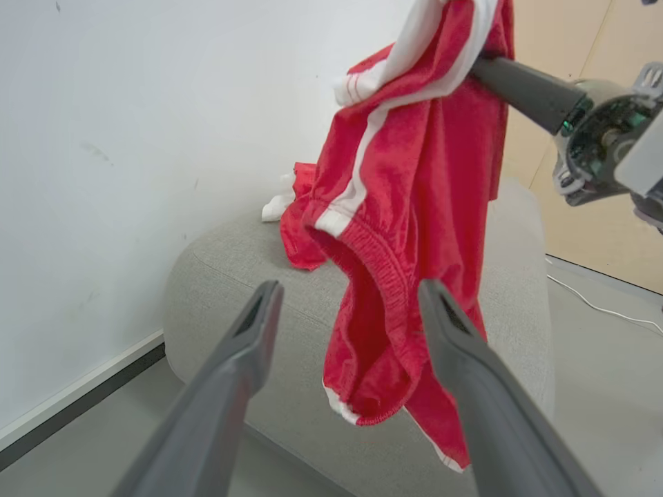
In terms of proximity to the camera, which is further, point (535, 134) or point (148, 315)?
point (535, 134)

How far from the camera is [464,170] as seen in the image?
0.663 ft

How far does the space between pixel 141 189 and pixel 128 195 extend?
22 mm

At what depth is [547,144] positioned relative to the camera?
4.551 ft

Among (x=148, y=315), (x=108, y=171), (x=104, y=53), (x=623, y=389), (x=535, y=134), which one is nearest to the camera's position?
(x=104, y=53)

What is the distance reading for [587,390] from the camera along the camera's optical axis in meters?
0.833

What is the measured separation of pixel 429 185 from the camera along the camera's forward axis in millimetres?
196

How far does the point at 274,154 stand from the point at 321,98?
21.8cm

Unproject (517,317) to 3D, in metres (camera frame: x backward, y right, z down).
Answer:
(-0.461, 0.263, 0.097)

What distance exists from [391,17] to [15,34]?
1032 millimetres

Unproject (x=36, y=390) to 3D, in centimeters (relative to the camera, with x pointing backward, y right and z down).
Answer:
(-49.8, -44.8, 21.6)

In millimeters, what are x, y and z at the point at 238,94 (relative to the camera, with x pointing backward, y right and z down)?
(-650, -174, -291)

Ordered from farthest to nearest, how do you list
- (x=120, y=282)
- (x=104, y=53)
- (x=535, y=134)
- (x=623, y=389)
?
(x=535, y=134)
(x=623, y=389)
(x=120, y=282)
(x=104, y=53)

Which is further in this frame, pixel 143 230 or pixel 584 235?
pixel 584 235

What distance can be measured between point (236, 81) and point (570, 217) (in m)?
1.511

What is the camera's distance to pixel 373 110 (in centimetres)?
19.2

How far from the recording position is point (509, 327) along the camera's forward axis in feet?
1.420

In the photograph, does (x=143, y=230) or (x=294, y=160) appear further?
(x=294, y=160)

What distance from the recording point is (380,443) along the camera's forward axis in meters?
0.380

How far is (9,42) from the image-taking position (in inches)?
13.61

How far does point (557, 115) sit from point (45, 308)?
62.4 centimetres

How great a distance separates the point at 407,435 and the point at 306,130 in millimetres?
745

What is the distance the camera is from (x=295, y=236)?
1.474 ft
